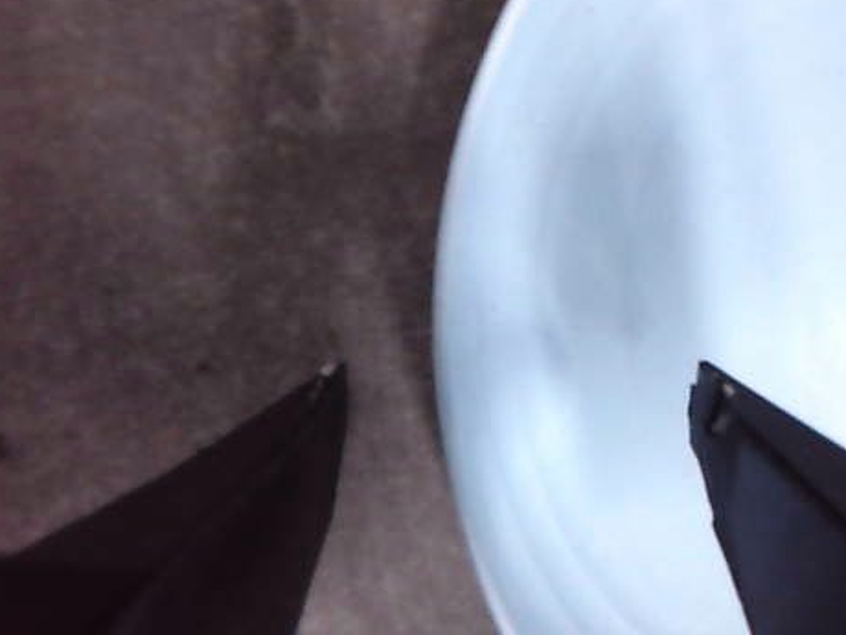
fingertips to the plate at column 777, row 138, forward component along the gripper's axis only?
Around 44 mm
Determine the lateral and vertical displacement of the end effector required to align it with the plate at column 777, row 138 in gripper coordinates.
50 mm right, then 30 mm up
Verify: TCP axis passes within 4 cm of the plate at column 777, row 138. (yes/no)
No
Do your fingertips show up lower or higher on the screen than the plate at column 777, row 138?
Lower
